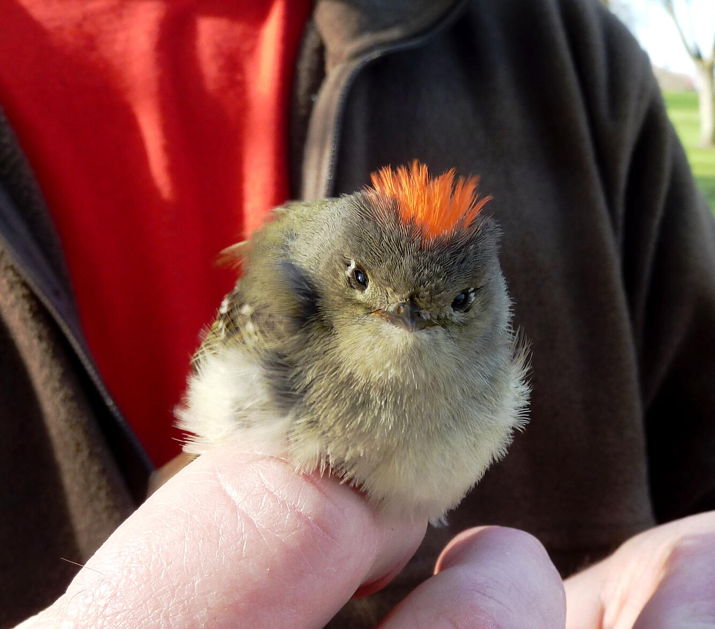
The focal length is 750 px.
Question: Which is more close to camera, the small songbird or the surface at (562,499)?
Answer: small songbird

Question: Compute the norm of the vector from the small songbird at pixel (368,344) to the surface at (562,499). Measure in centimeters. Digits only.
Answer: 5.1

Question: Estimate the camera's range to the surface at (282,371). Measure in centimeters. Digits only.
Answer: 8.2

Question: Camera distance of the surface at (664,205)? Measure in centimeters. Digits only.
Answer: 11.9

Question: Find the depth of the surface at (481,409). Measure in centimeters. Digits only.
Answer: 8.5

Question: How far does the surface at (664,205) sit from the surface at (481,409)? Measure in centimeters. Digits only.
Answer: 5.6

